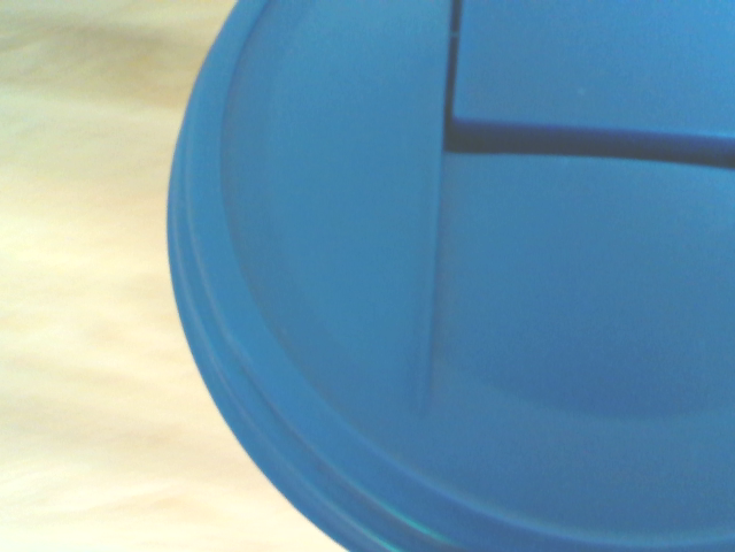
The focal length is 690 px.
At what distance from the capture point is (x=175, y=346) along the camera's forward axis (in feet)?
1.22

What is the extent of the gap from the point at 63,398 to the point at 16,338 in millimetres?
41

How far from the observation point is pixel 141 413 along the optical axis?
14.31 inches

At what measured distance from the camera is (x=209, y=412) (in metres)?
0.36

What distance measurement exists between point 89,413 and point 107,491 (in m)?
0.04

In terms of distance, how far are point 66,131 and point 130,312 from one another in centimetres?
11.1

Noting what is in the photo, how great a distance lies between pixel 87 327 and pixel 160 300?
3.9 cm

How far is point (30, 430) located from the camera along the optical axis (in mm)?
359

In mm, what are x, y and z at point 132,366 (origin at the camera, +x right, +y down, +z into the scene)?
(-124, 51, 369)

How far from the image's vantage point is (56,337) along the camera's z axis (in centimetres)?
37.0

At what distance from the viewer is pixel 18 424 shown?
1.177ft

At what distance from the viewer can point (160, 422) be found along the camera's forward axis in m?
0.36

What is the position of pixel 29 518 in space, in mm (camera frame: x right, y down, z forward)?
(-169, 123, 349)

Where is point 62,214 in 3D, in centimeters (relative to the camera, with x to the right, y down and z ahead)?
(-16.8, -3.0, 38.5)

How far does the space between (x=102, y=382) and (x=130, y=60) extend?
0.18m

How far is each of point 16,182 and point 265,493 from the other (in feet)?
0.71

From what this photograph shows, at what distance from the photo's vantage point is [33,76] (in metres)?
0.40

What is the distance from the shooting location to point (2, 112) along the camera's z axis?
39.7 cm
